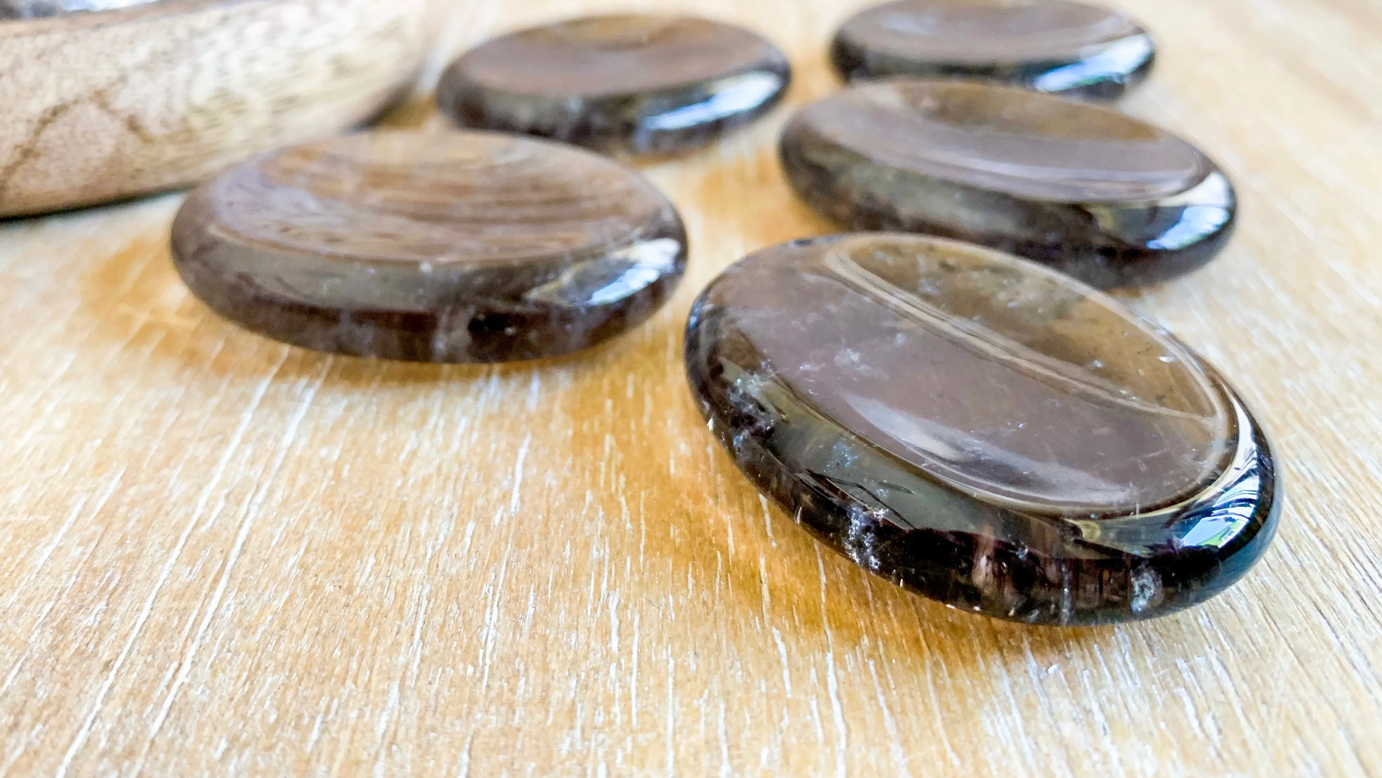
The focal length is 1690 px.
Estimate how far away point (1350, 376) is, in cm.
13.3
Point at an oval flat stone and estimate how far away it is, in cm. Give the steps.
Position in the image: (982, 427)
Edges: (691, 317), (1268, 539)
Apparent size = √((1268 - 691)² + (539 - 317)²) = 618 px
Actual size ≈ 4.1 cm
Distance = focal length · actual size / apparent size = 1690 · 4.1 / 618 = 11.2 cm
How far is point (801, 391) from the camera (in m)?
0.114
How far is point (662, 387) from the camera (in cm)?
13.1
